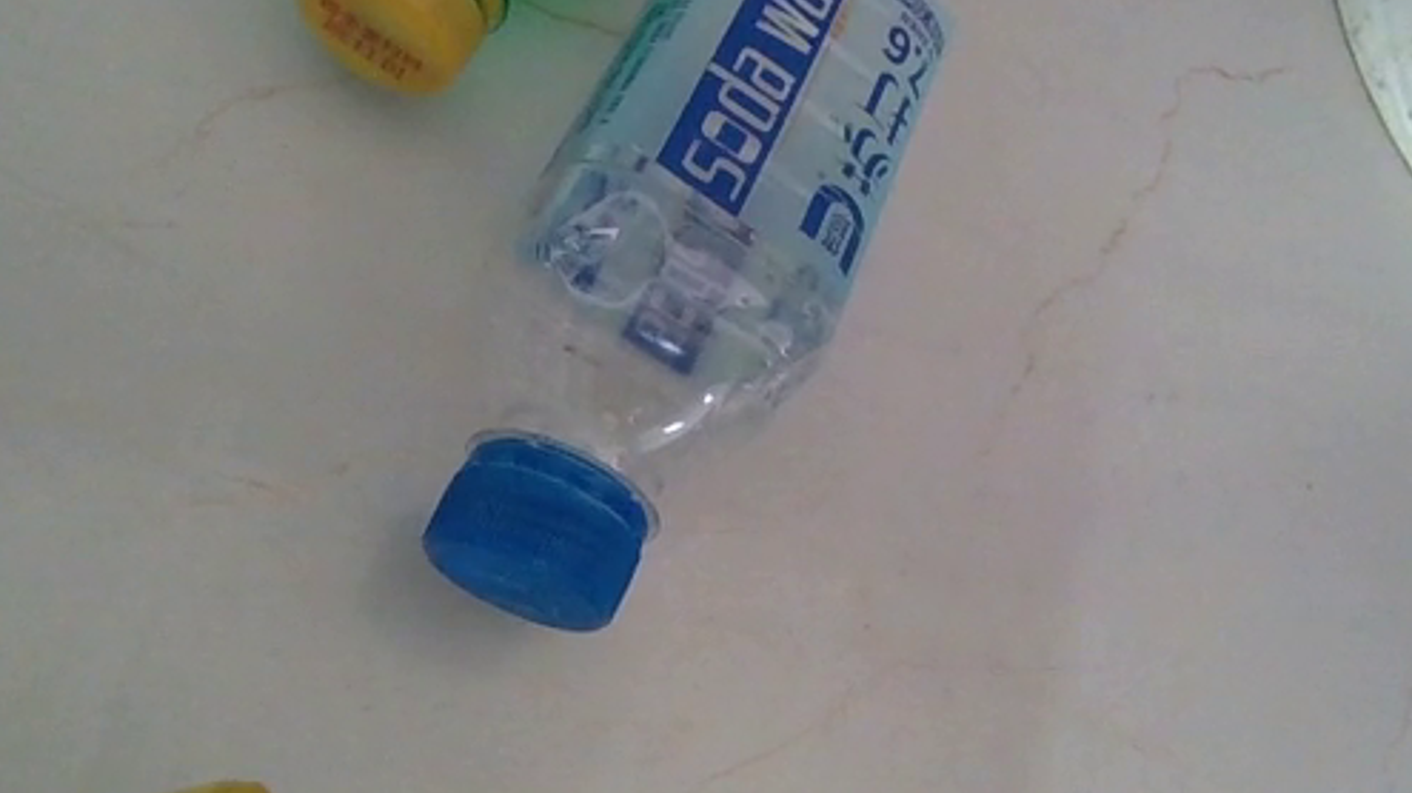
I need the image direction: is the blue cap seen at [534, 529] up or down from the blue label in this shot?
Down
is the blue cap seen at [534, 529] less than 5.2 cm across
Yes
